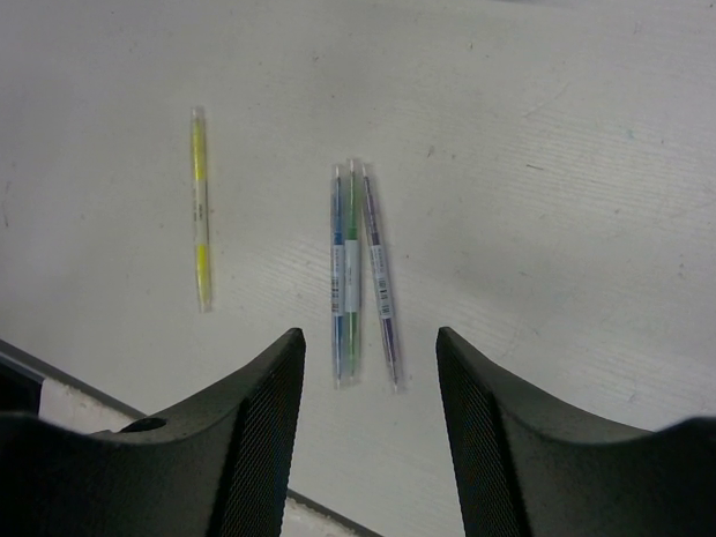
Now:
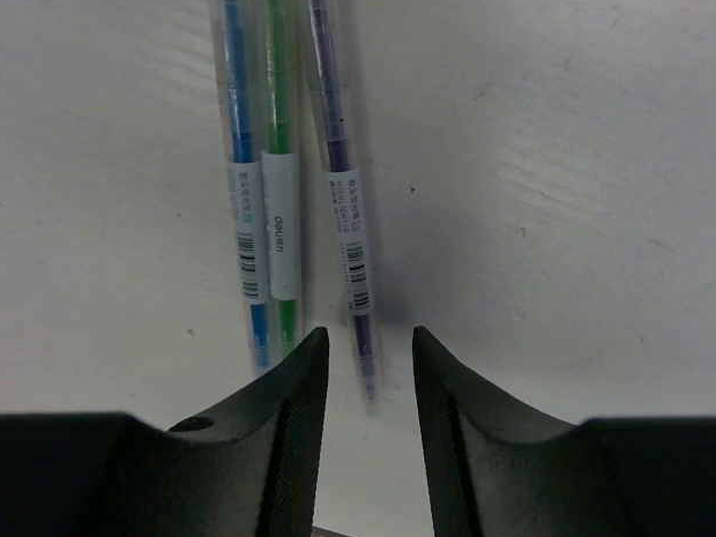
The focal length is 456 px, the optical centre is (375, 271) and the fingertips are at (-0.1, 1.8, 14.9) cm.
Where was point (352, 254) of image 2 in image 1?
[381, 284]
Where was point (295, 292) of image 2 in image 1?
[356, 308]
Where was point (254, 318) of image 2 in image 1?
[337, 324]
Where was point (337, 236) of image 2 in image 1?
[374, 275]
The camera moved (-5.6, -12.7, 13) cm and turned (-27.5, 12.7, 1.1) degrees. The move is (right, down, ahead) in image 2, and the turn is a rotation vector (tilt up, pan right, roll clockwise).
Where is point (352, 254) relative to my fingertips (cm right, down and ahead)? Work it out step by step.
Same point in image 1: (381, 284)
Lens distortion: small
Without the rotation = (381, 284) rotated by (27.5, -12.7, -1.1) degrees = (269, 47)
Disparity in y = 47 − 254 = -207 px
Pixels from centre = 47 − 271 = -224 px
Depth = (focal length × move down − pixels from centre × move ahead) / disparity = (456 × (-12.7) − (-224) × 13) / (-207) = (-5791.2 − (-2912)) / (-207) = -2879.2 / (-207) = 13.9 cm
Right of the camera = (x − centre x) × depth / focal length = (352 − 375) × 13.9 / 456 = -0.7 cm
Down from the camera = (y − centre y) × depth / focal length = (254 − 271) × 13.9 / 456 = -0.5 cm
Offset = (right, down, depth) − fingertips = (-0.7, -0.5, 13.9) − (-0.1, 1.8, 14.9) = (-0.6, -2.3, -1.0) cm
If I closed now, would that point be between the fingertips? no
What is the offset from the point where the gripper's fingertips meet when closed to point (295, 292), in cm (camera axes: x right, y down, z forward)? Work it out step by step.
Same point in image 1: (356, 308)
Lens distortion: small
Without the rotation = (356, 308) rotated by (27.5, -12.7, -1.1) degrees = (242, 76)
Disparity in y = 76 − 292 = -216 px
Pixels from centre = 76 − 271 = -195 px
Depth = (focal length × move down − pixels from centre × move ahead) / disparity = (456 × (-12.7) − (-195) × 13) / (-216) = (-5791.2 − (-2535)) / (-216) = -3256.2 / (-216) = 15.1 cm
Right of the camera = (x − centre x) × depth / focal length = (295 − 375) × 15.1 / 456 = -2.6 cm
Down from the camera = (y − centre y) × depth / focal length = (292 − 271) × 15.1 / 456 = 0.7 cm
Offset = (right, down, depth) − fingertips = (-2.6, 0.7, 15.1) − (-0.1, 1.8, 14.9) = (-2.5, -1.1, 0.2) cm
If I closed now, would that point be between the fingertips? maybe
